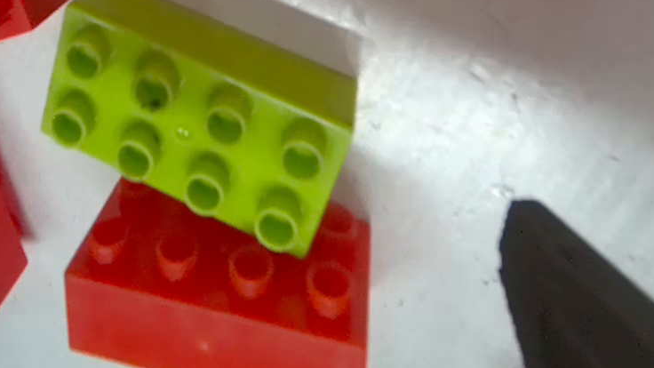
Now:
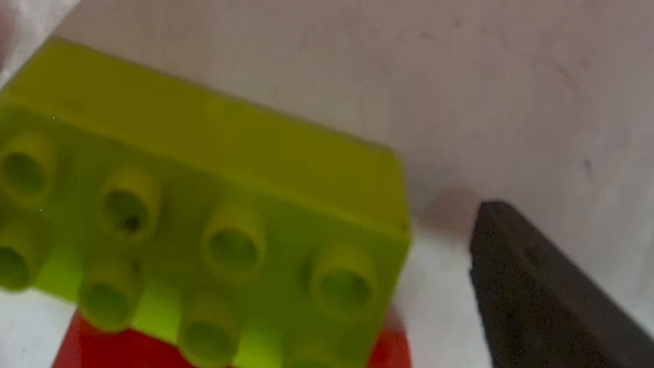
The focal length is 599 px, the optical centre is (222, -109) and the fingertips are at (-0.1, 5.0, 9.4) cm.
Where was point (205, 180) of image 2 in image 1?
[210, 77]
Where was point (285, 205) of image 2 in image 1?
[268, 97]
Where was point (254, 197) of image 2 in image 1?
[244, 92]
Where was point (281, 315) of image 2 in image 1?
[256, 179]
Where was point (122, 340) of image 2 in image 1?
[150, 202]
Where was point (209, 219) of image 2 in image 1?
[209, 104]
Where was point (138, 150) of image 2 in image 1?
[164, 53]
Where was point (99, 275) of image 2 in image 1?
[130, 140]
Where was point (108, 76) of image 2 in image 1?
[146, 4]
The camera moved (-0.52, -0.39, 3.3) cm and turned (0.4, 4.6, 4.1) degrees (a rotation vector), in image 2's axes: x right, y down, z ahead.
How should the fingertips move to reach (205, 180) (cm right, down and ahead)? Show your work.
In image 1: (210, 77)
Lens distortion: small
Corrected for the turn = (210, 77) rotated by (-0.4, -4.6, -4.1) degrees = (175, 84)
Parallax in y = 84 - 180 = -96 px
Pixels from centre = 84 - (-109) = 193 px
Depth = (focal length * move down - pixels from centre * move ahead) / parallax = (599 * (-0.39) - 193 * 3.3) / (-96) = (-233.61 - 636.9) / (-96) = -870.51 / (-96) = 9.1 cm
Right of the camera ~ -0.3 cm
Down from the camera ~ 4.1 cm
Offset = (right, down, depth) - fingertips = (-0.3, 4.1, 9.1) - (-0.1, 5.0, 9.4) = (-0.2, -0.9, -0.3) cm
Between the fingers? maybe
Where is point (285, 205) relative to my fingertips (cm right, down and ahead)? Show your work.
In image 1: (268, 97)
Lens distortion: small
Corrected for the turn = (268, 97) rotated by (-0.4, -4.6, -4.1) degrees = (235, 99)
Parallax in y = 99 - 205 = -106 px
Pixels from centre = 99 - (-109) = 208 px
Depth = (focal length * move down - pixels from centre * move ahead) / parallax = (599 * (-0.39) - 208 * 3.3) / (-106) = (-233.61 - 686.4) / (-106) = -920.01 / (-106) = 8.7 cm
Right of the camera ~ 0.9 cm
Down from the camera ~ 4.3 cm
Offset = (right, down, depth) - fingertips = (0.9, 4.3, 8.7) - (-0.1, 5.0, 9.4) = (1.0, -0.7, -0.7) cm
Between the fingers? maybe
